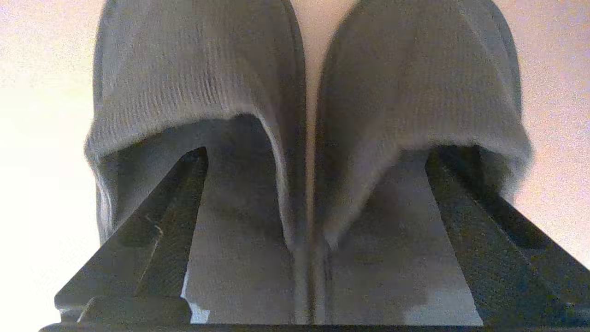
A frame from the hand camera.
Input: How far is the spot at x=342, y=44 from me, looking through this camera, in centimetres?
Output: 12.9 cm
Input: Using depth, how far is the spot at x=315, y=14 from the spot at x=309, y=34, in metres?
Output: 0.013 m
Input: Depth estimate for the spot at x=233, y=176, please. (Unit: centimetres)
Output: 12.6 cm
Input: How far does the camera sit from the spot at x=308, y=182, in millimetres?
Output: 129 mm
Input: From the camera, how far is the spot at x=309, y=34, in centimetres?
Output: 15.0 cm
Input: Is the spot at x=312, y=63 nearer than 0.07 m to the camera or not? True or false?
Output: false
